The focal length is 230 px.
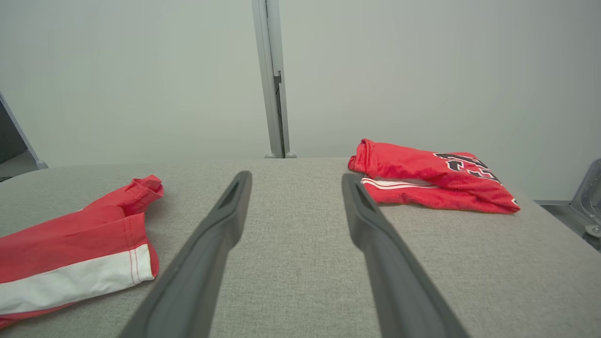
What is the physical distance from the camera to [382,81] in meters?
0.640

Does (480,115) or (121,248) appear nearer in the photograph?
(121,248)

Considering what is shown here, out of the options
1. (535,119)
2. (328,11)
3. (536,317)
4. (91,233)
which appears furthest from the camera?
(535,119)

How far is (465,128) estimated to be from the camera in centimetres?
67.5

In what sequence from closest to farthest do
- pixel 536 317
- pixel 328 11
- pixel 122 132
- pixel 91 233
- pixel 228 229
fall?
1. pixel 228 229
2. pixel 536 317
3. pixel 91 233
4. pixel 328 11
5. pixel 122 132

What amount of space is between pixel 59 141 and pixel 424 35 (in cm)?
129.1

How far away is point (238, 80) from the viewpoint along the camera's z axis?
676 mm

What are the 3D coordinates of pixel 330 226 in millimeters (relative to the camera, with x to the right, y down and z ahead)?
(36, 72, 275)

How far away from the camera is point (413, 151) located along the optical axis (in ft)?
1.272

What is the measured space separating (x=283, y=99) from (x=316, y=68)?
13.1 centimetres

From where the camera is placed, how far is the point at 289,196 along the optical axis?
0.333 meters

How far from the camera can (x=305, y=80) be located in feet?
2.170

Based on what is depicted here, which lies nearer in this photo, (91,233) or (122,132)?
(91,233)

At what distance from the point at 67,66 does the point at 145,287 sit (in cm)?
88.7

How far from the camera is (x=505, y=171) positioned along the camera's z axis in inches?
28.49

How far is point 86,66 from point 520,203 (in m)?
1.115

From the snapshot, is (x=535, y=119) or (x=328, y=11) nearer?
(x=328, y=11)

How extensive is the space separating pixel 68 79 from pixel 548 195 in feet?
5.417

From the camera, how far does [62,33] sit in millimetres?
657

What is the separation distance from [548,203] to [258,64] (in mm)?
1042

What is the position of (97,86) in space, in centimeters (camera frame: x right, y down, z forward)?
(-65.7, -25.9, 72.6)

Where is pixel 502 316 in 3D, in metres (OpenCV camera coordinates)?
(0.165, 0.123, 0.179)

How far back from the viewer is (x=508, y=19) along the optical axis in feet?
1.771
